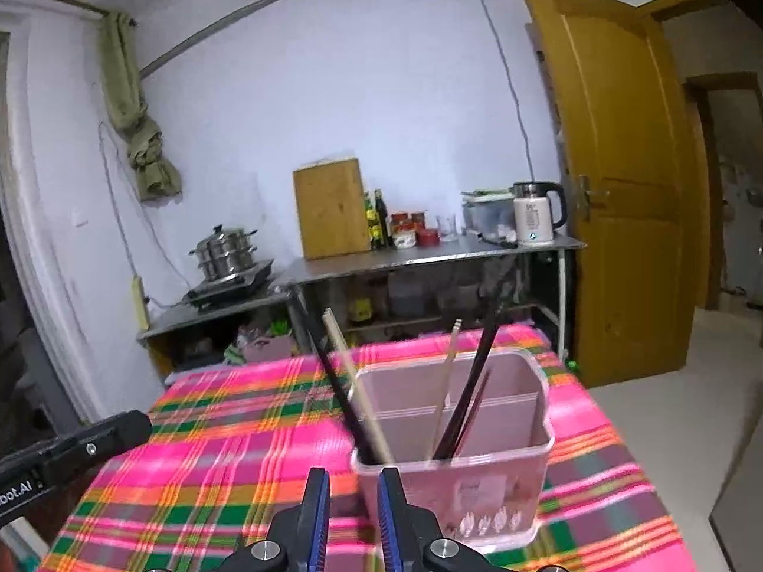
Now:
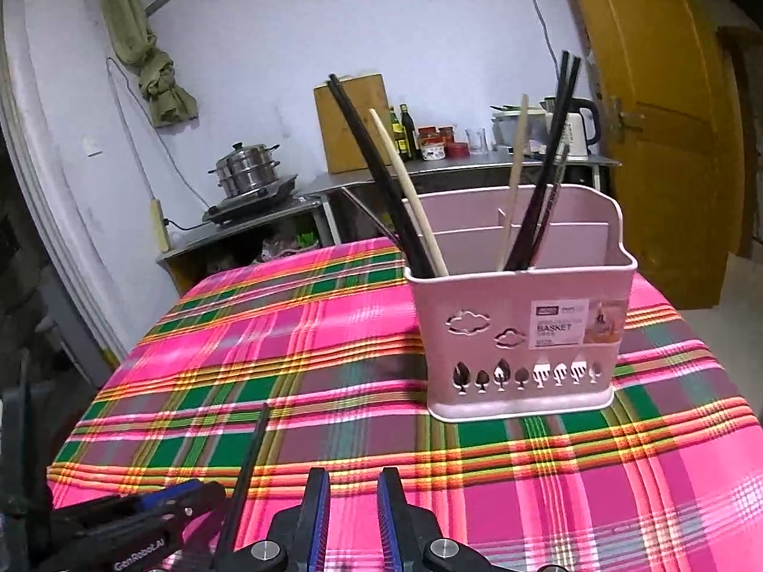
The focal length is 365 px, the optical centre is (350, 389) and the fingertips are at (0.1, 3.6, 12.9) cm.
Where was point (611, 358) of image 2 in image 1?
[531, 508]
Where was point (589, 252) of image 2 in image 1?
[516, 424]
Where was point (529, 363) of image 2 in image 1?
[456, 519]
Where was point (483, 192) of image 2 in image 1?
[424, 363]
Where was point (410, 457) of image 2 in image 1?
out of view
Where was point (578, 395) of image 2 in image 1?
[502, 537]
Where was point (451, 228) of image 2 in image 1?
[391, 406]
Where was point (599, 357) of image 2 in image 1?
[519, 511]
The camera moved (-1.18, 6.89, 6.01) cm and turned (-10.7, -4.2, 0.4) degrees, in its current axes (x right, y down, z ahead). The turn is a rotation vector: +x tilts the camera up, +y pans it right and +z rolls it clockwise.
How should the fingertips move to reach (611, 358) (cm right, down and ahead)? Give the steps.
Same point in image 1: (531, 508)
Lens distortion: too large to triangulate
Estimated depth ~ 19.8 cm
Right of the camera ~ 17.5 cm
Down from the camera ~ -2.1 cm
From the fingertips = (right, down, depth) - fingertips = (17.5, -2.1, 19.8) - (0.1, 3.6, 12.9) = (17.4, -5.7, 6.9) cm
Is that point where the fingertips would close? no
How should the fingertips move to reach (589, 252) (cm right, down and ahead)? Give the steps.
Same point in image 1: (516, 424)
Lens distortion: too large to triangulate
Estimated depth ~ 19.5 cm
Right of the camera ~ 16.3 cm
Down from the camera ~ -9.3 cm
From the fingertips = (right, down, depth) - fingertips = (16.3, -9.3, 19.5) - (0.1, 3.6, 12.9) = (16.2, -12.9, 6.6) cm
Is that point where the fingertips would close? no
